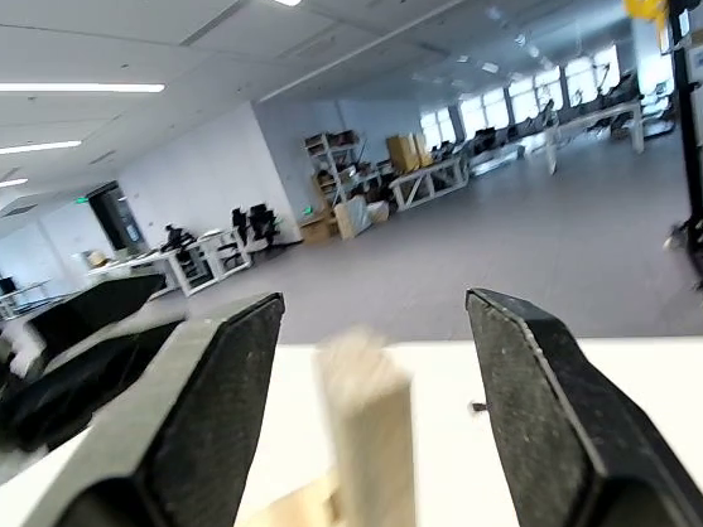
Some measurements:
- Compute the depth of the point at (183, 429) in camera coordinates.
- Roughly 0.059 m from the viewpoint.
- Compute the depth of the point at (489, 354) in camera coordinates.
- Roughly 0.086 m from the viewpoint.
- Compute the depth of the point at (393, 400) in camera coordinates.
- Roughly 0.118 m from the viewpoint.
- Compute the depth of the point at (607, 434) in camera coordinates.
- Roughly 0.054 m from the viewpoint.
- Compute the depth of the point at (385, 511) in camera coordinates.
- Roughly 0.136 m from the viewpoint.
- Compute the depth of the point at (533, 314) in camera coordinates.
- Roughly 0.075 m from the viewpoint.
